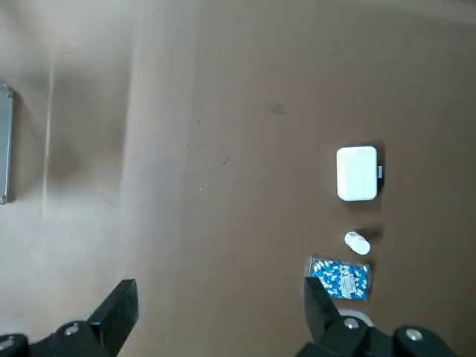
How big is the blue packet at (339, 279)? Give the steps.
Real span ≈ 13.5 cm
Endpoints: (308, 275), (369, 283)
Apparent span = √((369 - 308)² + (283 - 275)²) = 62 px
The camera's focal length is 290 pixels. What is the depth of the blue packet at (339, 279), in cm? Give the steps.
Depth = focal length × real span / apparent span = 290 × 13.5 / 62 = 63.1 cm
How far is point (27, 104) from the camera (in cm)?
59.0
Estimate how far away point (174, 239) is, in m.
0.62
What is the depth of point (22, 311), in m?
0.64
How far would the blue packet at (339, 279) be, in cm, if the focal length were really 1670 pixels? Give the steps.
Depth = focal length × real span / apparent span = 1670 × 13.5 / 62 = 363.6 cm
